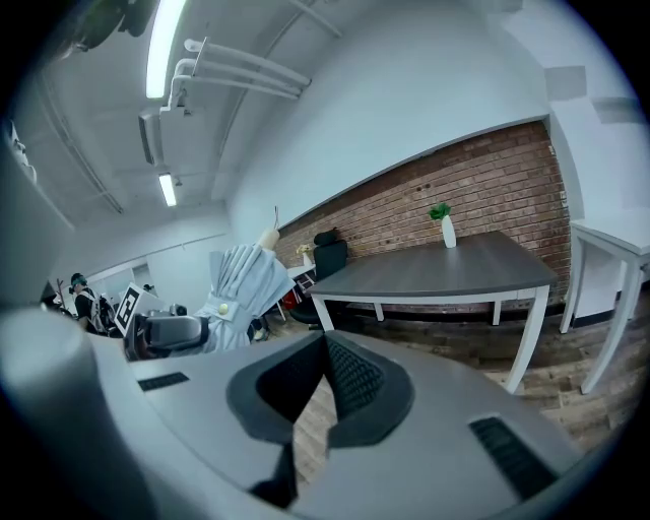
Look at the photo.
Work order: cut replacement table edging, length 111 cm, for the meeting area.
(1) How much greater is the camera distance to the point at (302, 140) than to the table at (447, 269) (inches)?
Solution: 37.1in
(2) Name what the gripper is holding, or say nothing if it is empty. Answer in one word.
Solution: Nothing
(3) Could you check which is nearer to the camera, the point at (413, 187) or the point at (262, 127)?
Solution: the point at (413, 187)
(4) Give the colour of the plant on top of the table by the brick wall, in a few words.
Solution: Bright green
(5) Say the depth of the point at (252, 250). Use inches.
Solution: 7.5in
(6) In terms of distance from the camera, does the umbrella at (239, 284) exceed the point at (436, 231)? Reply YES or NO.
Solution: NO
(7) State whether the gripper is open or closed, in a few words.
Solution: Slightly open
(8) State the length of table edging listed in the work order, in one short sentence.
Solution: The table edging length is 111 cm.
